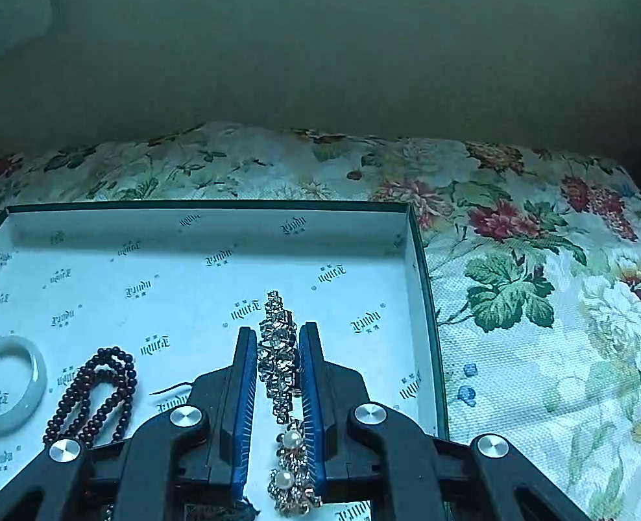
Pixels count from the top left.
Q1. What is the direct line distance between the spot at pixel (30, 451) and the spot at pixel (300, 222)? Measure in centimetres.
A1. Approximately 22.8 cm.

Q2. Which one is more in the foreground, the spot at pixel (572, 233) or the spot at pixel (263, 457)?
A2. The spot at pixel (263, 457).

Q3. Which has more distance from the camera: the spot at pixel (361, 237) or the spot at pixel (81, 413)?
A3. The spot at pixel (361, 237).

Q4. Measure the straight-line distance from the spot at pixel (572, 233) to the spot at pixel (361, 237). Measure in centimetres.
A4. Approximately 20.2 cm.

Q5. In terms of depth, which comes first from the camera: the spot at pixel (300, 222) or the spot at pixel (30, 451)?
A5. The spot at pixel (30, 451).

